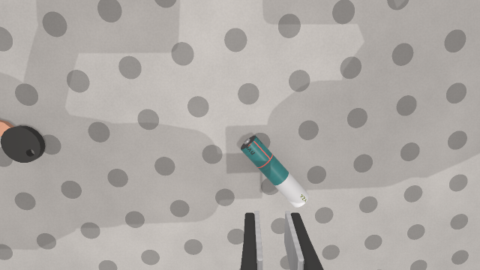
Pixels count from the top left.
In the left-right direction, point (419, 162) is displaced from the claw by 3in to the right.
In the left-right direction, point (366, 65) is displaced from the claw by 2in to the right.
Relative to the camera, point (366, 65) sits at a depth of 5in.
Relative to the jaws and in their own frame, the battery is 0in to the right, 1in up and 1in forward.
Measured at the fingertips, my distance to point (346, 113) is 3in.
